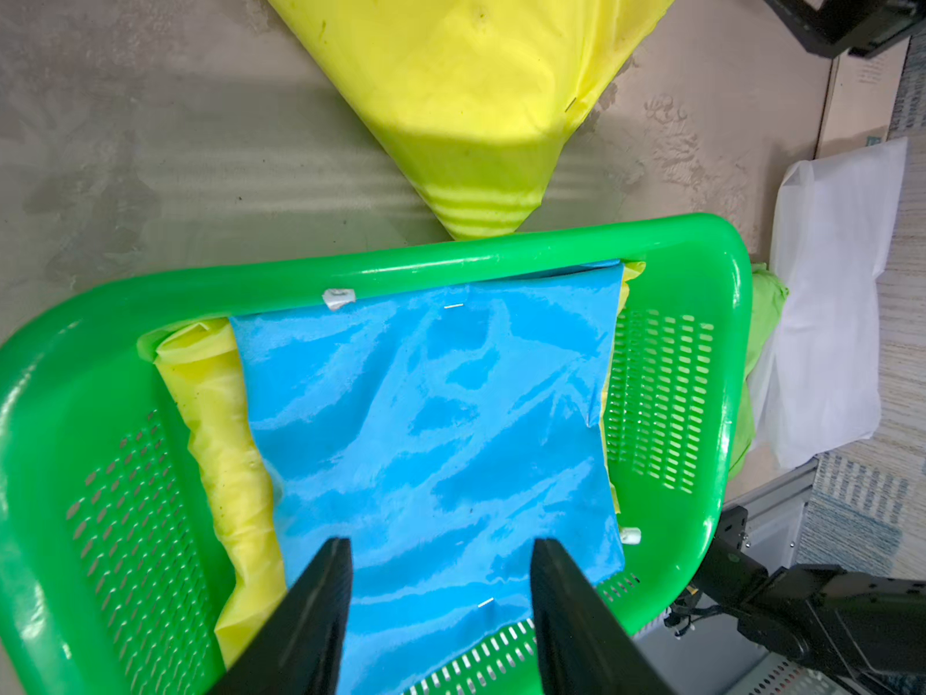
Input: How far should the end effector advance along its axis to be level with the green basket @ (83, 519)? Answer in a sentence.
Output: Ignoring sideways offset, the green basket @ (83, 519) is ahead of the fingertips along the approach axis by 2.9 centimetres.
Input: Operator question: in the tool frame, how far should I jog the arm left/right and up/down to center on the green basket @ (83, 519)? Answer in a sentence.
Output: To line the gripper up with the green basket @ (83, 519) in its own frame, it should move 12.5 centimetres to the left and 2.3 centimetres down.
